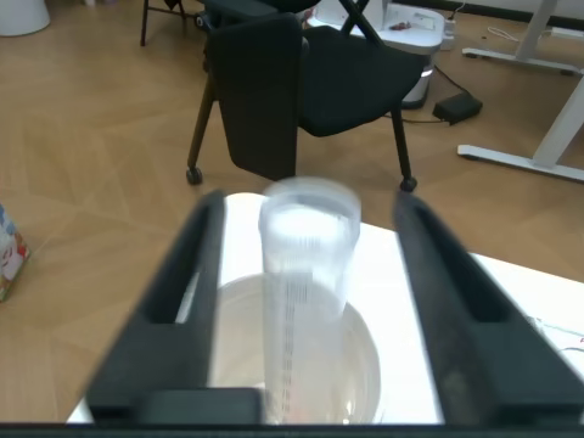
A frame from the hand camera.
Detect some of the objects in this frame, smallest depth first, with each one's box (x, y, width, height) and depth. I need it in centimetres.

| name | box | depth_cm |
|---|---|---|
| black office chair | [186, 0, 240, 192] | 73.9 |
| white machine | [307, 0, 137, 109] | 162.5 |
| black power adapter | [433, 91, 50, 34] | 168.1 |

